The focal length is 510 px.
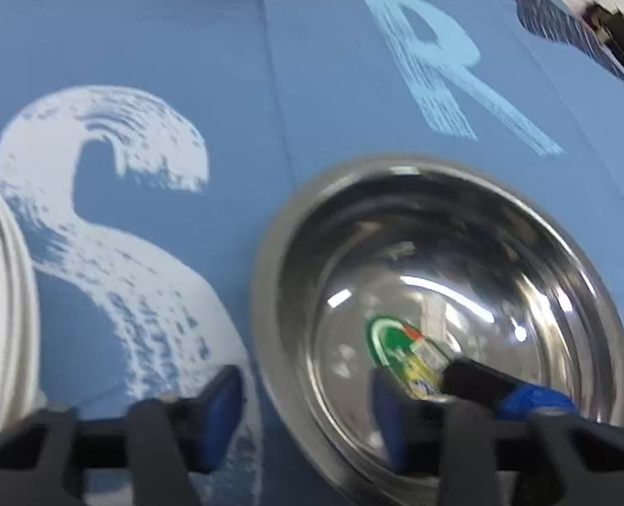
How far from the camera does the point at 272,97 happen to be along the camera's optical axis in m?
0.27

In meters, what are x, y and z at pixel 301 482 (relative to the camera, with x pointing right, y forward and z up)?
(-0.004, 0.161, -0.079)

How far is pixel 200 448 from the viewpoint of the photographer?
0.316 ft

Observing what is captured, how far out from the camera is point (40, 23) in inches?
10.29

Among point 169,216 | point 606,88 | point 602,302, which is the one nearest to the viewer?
point 602,302

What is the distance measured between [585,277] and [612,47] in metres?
0.86

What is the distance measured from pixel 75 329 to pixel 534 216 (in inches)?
7.18

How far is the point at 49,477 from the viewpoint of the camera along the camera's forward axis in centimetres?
6.4

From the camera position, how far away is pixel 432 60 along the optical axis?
0.35 metres

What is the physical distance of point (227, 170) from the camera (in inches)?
9.12

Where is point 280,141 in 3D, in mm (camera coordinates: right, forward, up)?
(-16, 252, 57)

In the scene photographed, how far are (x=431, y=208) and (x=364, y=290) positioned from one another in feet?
0.14

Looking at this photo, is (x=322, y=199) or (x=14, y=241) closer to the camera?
(x=14, y=241)

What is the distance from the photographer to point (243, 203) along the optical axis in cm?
22.2

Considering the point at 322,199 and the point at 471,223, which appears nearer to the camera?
the point at 322,199

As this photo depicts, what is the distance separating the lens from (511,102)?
35.0 centimetres

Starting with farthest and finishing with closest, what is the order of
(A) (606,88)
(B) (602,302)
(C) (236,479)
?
1. (A) (606,88)
2. (B) (602,302)
3. (C) (236,479)

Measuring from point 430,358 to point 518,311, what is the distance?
0.04 metres

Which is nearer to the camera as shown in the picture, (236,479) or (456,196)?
(236,479)

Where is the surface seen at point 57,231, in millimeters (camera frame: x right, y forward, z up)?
(-104, 188, 9)

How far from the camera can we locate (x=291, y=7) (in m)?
0.34

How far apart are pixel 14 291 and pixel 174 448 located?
7.8 centimetres
